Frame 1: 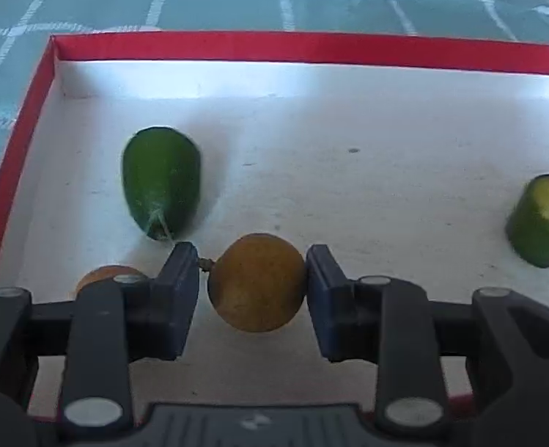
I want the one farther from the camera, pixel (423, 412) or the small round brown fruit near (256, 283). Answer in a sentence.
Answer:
It would be the small round brown fruit near (256, 283).
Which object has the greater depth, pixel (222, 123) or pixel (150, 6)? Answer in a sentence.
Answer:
I'd go with pixel (150, 6).
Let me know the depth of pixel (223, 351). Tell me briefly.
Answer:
Close to 16.8 cm.
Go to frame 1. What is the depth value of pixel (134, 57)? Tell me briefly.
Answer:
Somewhere near 24.3 cm.
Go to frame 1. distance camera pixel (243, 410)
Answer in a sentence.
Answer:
The camera is 6.7 cm from pixel (243, 410).
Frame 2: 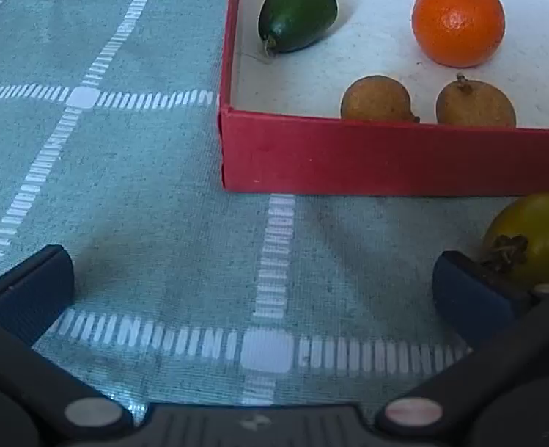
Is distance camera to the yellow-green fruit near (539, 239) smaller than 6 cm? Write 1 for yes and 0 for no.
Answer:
0
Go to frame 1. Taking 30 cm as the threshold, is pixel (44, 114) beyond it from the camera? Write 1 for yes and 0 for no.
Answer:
0
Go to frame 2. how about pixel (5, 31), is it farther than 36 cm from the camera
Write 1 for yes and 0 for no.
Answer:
0
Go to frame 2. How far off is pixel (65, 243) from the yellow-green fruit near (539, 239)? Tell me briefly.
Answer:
13.7 cm
